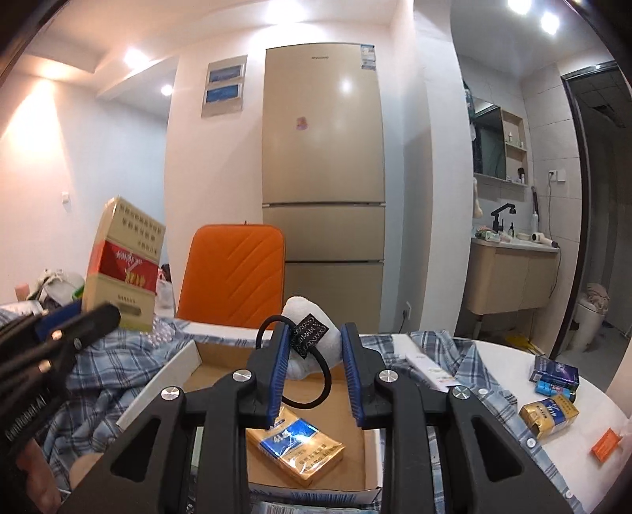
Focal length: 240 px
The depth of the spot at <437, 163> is 38.4 in.
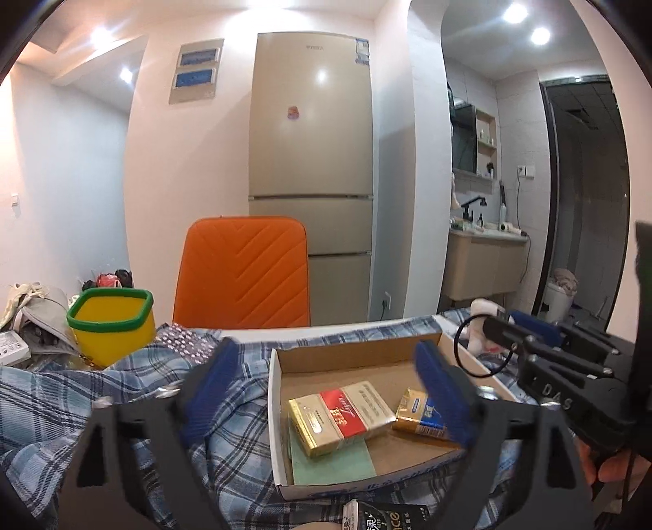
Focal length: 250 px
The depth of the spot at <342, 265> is 42.6 in.
